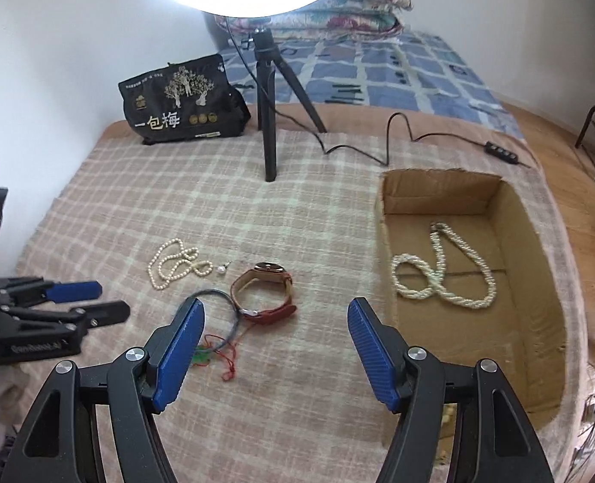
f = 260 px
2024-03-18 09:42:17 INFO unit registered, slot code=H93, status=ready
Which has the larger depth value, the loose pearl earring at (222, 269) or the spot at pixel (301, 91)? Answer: The spot at pixel (301, 91).
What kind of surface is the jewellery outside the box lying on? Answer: It is lying on a table covered with a checked cloth.
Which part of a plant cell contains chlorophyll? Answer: The chloroplasts
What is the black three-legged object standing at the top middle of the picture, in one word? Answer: Tripod
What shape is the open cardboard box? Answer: Rectangular
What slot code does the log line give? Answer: The slot code is H93.
